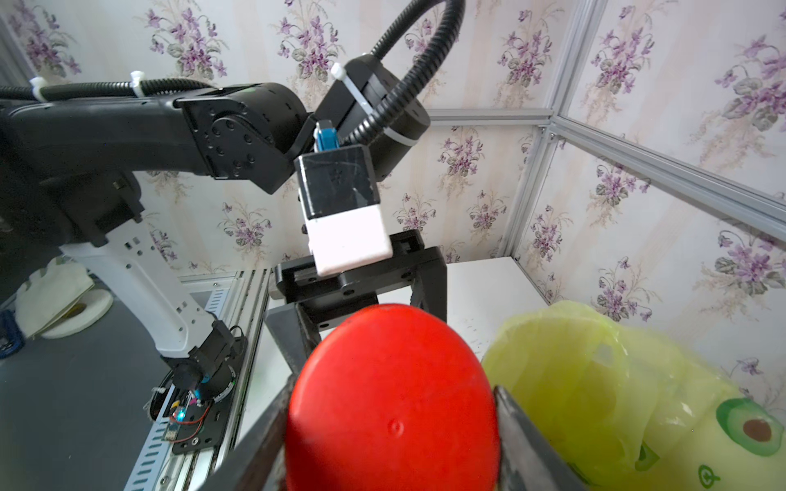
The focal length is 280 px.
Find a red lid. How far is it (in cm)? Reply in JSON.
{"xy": [391, 423], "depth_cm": 7.6}
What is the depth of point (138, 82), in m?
0.222
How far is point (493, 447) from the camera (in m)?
0.078
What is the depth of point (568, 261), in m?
0.682
